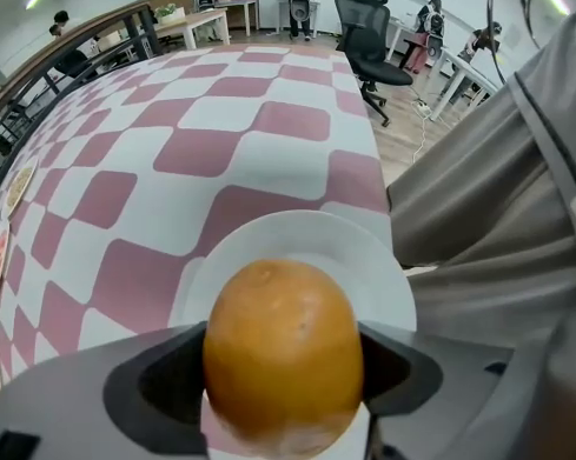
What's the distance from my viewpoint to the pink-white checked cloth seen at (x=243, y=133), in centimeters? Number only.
16.8
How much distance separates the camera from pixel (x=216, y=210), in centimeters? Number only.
13.4
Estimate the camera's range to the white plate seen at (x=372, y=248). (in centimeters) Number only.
11.4
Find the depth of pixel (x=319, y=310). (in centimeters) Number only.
7.9
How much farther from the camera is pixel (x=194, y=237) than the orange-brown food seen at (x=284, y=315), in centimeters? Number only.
4.8
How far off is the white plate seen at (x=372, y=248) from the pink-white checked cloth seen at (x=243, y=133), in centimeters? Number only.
16.2
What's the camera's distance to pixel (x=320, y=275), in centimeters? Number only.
9.1
